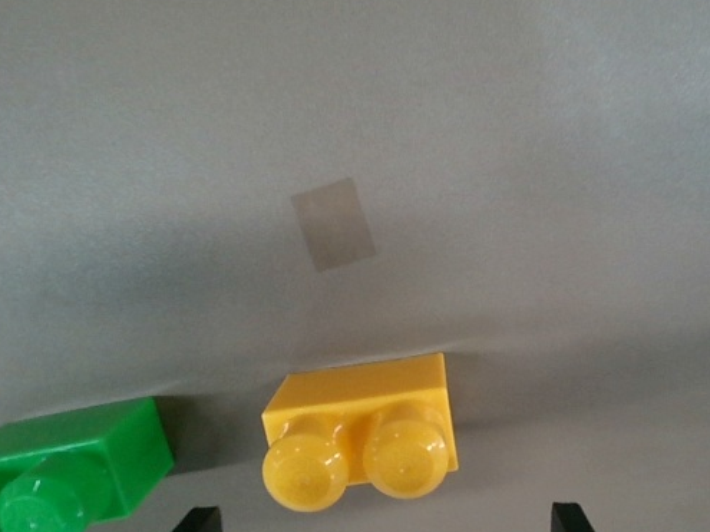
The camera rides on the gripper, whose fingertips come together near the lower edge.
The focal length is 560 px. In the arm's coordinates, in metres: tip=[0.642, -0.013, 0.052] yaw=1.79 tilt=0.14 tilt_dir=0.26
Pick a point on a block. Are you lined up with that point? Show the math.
Block: pixel (344, 428)
Going straight down, the gripper lands at: (391, 501)
Error right in the image ≈ -0.016 m
Error up in the image ≈ 0.017 m
Image right, in the arm's axes = (cos(yaw), sin(yaw)) = (cos(1.79), sin(1.79)) = (-0.217, 0.976)
Image up, in the arm's axes = (-sin(yaw), cos(yaw)) = (-0.976, -0.217)
Move = error right × image right + error up × image up = -0.016 × (-0.217, 0.976) + 0.017 × (-0.976, -0.217) = (-0.013, -0.019) m
Goal = tip + move = (0.642, -0.013) + (-0.013, -0.019) = (0.629, -0.032) m
Length of the move = √((-0.013)² + (-0.019)²) = 0.023 m
Lined up (within 0.02 m)? 0.023 ≥ 0.02, so no
